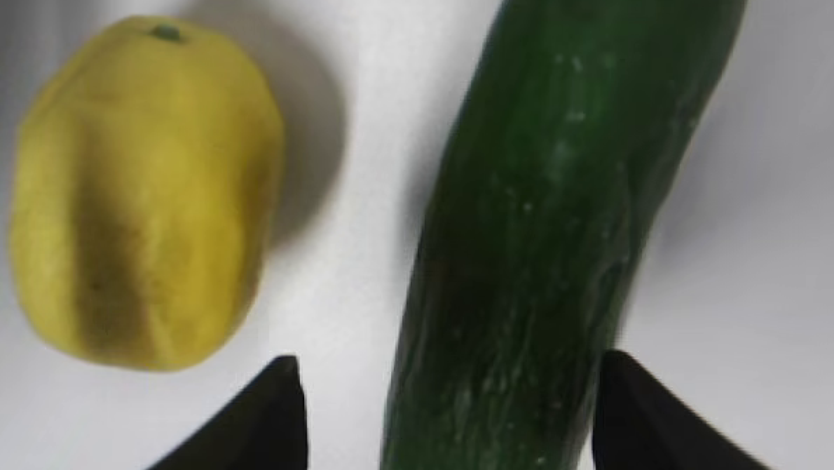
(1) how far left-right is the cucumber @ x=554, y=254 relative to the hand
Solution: 16 mm right to line up with the cucumber @ x=554, y=254.
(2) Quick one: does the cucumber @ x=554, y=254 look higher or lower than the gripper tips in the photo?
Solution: In the photo, the cucumber @ x=554, y=254 appears higher than the gripper tips.
